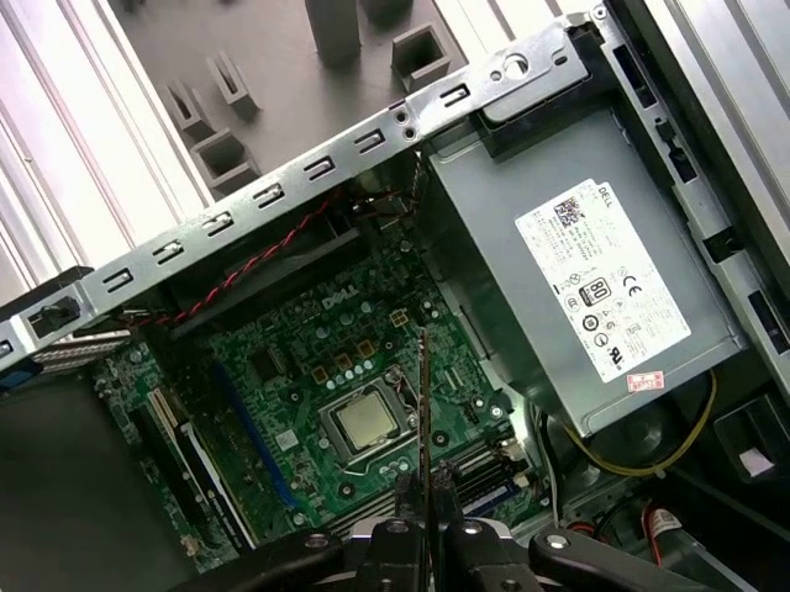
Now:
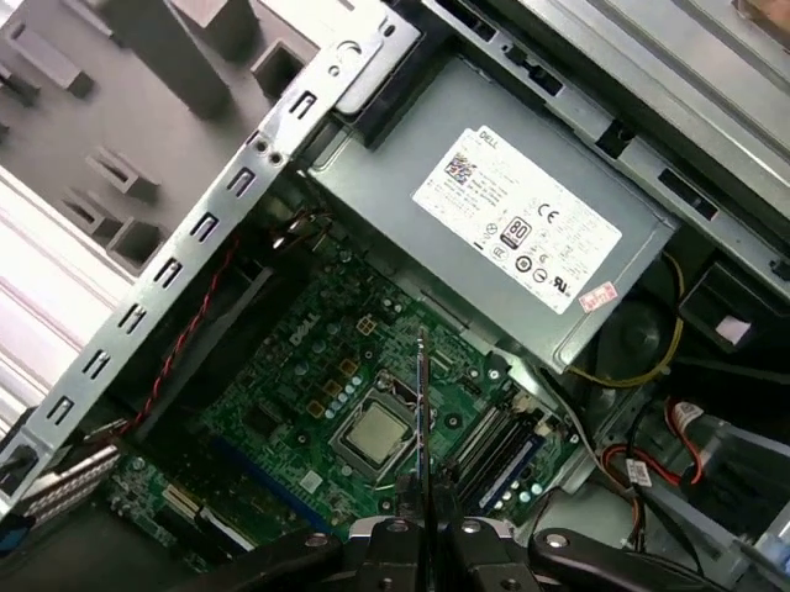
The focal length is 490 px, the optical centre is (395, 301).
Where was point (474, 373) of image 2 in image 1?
[479, 402]
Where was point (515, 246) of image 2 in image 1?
[589, 303]
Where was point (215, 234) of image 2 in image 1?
[326, 179]
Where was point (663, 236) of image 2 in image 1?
[727, 350]
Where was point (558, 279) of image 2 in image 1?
[616, 350]
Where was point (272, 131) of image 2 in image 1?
[417, 107]
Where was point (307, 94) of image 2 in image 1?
[463, 87]
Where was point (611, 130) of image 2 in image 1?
[722, 234]
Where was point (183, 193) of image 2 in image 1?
[279, 126]
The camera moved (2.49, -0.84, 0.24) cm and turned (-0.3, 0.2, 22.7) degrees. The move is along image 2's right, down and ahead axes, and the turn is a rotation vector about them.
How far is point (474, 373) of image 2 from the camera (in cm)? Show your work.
In image 1: (479, 402)
Lens distortion: small
Corrected for the turn = (479, 402) rotated by (0.3, -0.2, -22.7) degrees = (509, 360)
Shift in x = 509 - 474 = 35 px
Pixels from centre = 509 - 395 = 114 px
Depth = (focal length * move right - pixels from centre * move ahead) / shift = (490 * 2.49 - 114 * 0.24) / 35 = (1220.1 - 27.36) / 35 = 1192.74 / 35 = 34.1 cm
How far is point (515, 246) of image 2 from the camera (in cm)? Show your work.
In image 1: (589, 303)
Lens distortion: small
Corrected for the turn = (589, 303) rotated by (0.3, -0.2, -22.7) degrees = (572, 226)
Shift in x = 572 - 515 = 57 px
Pixels from centre = 572 - 395 = 177 px
Depth = (focal length * move right - pixels from centre * move ahead) / shift = (490 * 2.49 - 177 * 0.24) / 57 = (1220.1 - 42.48) / 57 = 1177.62 / 57 = 20.7 cm
